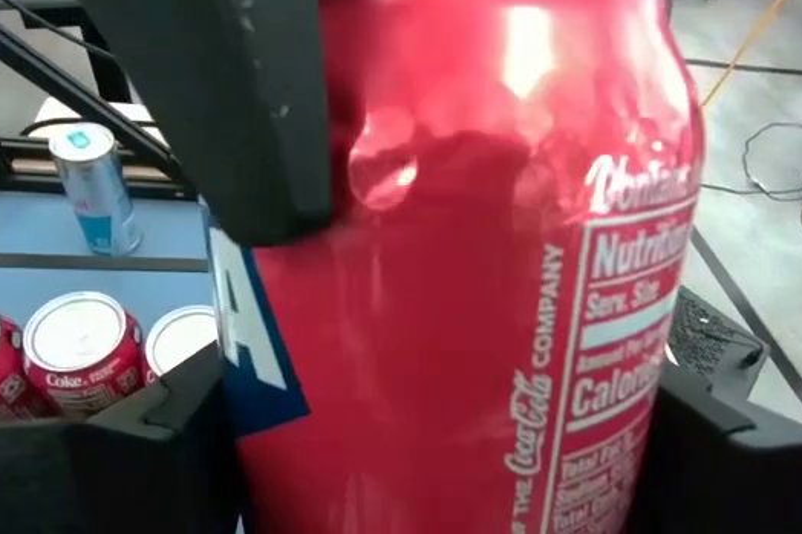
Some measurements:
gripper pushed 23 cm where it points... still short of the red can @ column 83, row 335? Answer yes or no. No.
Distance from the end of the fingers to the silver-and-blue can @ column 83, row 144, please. About 44.0 cm.
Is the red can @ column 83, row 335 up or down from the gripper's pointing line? Down.
